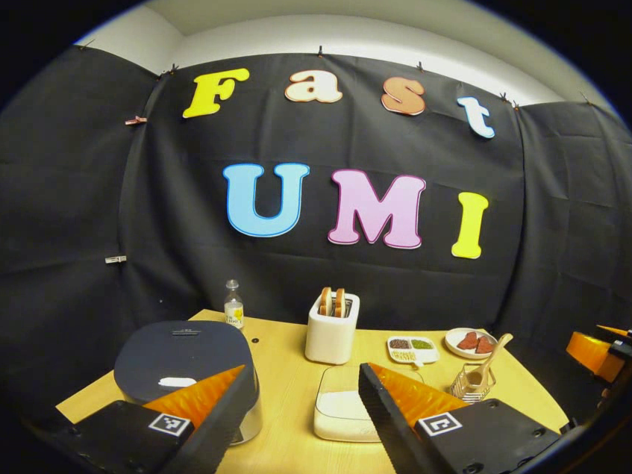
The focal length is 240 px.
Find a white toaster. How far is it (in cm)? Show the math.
Pixel: (331, 331)
Edge pixels: (307, 321), (354, 330)
Size in the image = √((354 − 307)² + (330 − 321)²) = 48 px
Physical size ≈ 12.1 cm
Distance = focal length × physical size / size in the image = 240 × 12.1 / 48 = 60.5 cm
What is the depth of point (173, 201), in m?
0.828
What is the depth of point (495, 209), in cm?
73.3
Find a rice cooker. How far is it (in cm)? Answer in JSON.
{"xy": [186, 370], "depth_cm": 27.6}
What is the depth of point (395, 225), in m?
0.816
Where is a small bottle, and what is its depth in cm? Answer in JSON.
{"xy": [233, 304], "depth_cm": 72.6}
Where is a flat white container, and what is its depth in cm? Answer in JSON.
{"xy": [345, 407], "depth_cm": 38.6}
